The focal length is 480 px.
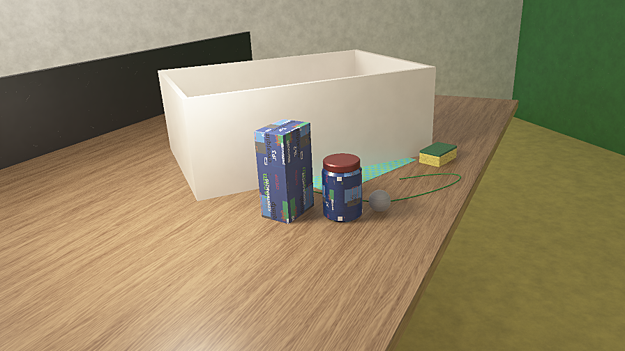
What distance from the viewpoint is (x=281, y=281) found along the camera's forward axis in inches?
28.87

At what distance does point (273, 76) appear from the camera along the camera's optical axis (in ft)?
4.604

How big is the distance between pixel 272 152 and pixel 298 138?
0.058m

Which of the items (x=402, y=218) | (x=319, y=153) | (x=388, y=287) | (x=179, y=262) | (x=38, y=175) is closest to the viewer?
(x=388, y=287)

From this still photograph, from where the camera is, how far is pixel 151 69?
1667 mm

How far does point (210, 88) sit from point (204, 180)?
0.419 m

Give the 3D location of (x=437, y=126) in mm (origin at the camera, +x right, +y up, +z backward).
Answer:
(376, 148, -1451)

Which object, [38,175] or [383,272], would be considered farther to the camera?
[38,175]

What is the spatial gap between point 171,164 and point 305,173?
474 mm

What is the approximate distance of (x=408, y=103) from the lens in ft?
3.784

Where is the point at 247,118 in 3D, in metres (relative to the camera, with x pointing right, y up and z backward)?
(-0.136, 0.120, -1.005)

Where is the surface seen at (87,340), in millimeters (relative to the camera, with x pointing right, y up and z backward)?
(-295, -216, -629)

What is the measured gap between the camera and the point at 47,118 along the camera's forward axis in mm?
1354

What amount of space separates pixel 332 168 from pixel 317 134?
9.25 inches

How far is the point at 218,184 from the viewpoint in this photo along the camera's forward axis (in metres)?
1.028

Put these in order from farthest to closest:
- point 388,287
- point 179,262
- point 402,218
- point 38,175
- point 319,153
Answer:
point 38,175
point 319,153
point 402,218
point 179,262
point 388,287

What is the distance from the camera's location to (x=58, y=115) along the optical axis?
4.544 ft

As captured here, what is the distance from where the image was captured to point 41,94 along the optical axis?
1330 millimetres

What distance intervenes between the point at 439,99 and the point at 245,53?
0.883m

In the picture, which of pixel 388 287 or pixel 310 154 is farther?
pixel 310 154

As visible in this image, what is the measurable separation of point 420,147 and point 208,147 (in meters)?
0.535

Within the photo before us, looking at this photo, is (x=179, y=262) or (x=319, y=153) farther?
(x=319, y=153)

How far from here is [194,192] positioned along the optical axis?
3.381 ft
